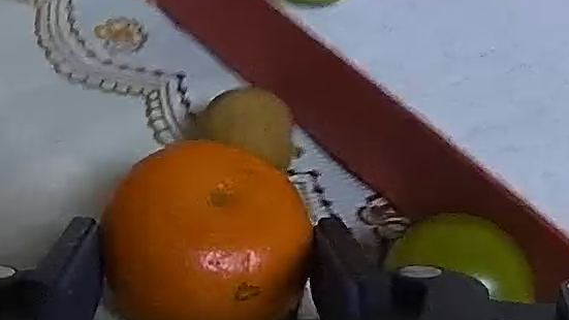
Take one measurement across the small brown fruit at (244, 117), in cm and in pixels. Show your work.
True span ≈ 2.3 cm
Edge pixels: (210, 103), (291, 137)
Span in the image = √((291 − 210)² + (137 − 103)²) = 88 px
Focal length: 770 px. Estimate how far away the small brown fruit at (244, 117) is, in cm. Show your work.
Depth = focal length × true span ÷ span in the image = 770 × 2.3 ÷ 88 = 20.1 cm
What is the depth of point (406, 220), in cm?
20.2
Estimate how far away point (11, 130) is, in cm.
21.0
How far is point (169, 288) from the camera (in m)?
0.120
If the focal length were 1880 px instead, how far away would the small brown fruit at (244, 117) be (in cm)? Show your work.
Depth = focal length × true span ÷ span in the image = 1880 × 2.3 ÷ 88 = 49.1 cm
